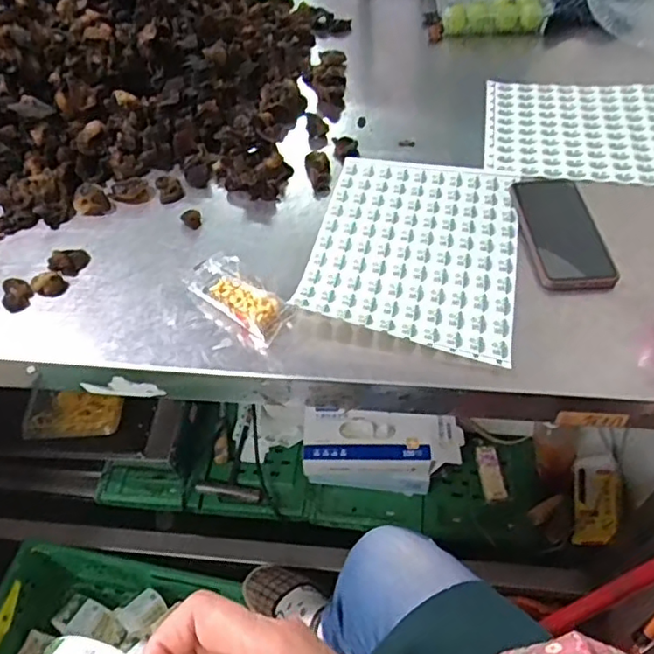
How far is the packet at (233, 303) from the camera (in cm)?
58.9
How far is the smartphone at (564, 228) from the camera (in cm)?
63.7
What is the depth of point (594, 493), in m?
0.98
